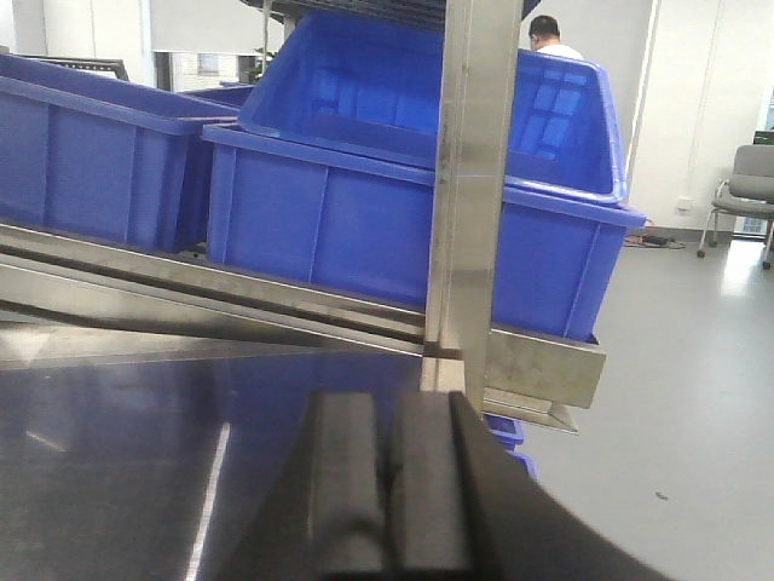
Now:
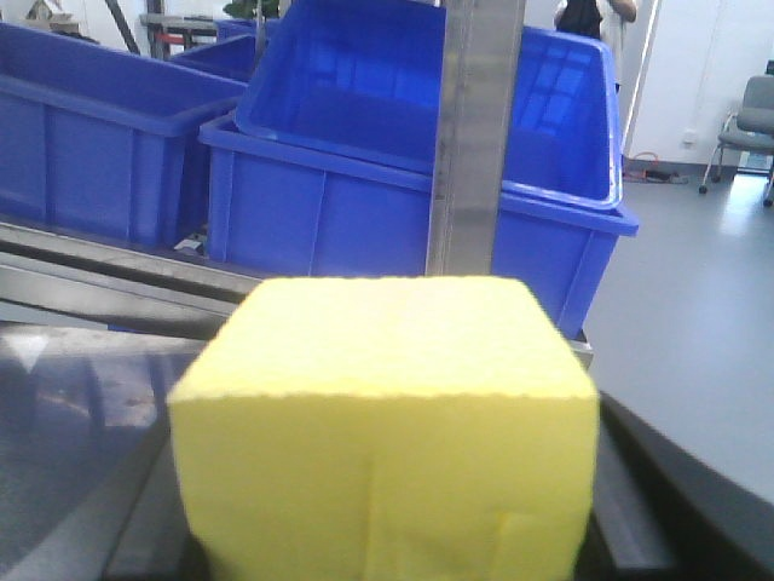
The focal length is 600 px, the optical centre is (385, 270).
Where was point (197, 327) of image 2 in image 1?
[192, 328]
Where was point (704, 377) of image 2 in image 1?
[716, 432]
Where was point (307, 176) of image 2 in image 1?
[309, 174]
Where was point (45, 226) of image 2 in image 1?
[41, 228]
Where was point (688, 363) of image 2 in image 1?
[699, 419]
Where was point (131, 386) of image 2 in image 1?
[120, 374]
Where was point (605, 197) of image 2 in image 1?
[610, 193]
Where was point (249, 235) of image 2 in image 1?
[249, 237]
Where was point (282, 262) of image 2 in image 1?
[282, 265]
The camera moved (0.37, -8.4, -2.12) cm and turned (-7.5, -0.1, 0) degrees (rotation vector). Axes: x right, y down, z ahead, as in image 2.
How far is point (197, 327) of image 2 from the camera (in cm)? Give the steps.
In image 1: (192, 328)
Lens distortion: small
Corrected for the turn = (192, 328) rotated by (7.5, 0.1, 0) degrees = (194, 249)
Parallax in y = 249 − 327 = -78 px
Pixels from centre = 249 − 270 = -21 px
Depth = (focal length × move down − pixels from centre × move ahead) ÷ parallax = (600 × (-8.4) − (-21) × (-2.12)) ÷ (-78) = (-5040 − 44.52) ÷ (-78) = -5084.52 ÷ (-78) = 65.2 cm
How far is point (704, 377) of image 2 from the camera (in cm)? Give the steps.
In image 1: (716, 432)
Lens distortion: small
Corrected for the turn = (716, 432) rotated by (7.5, 0.1, 0) degrees = (709, 350)
Parallax in y = 350 − 377 = -27 px
Pixels from centre = 350 − 270 = 80 px
Depth = (focal length × move down − pixels from centre × move ahead) ÷ parallax = (600 × (-8.4) − 80 × (-2.12)) ÷ (-27) = (-5040 − (-169.6)) ÷ (-27) = -4870.4 ÷ (-27) = 180.4 cm
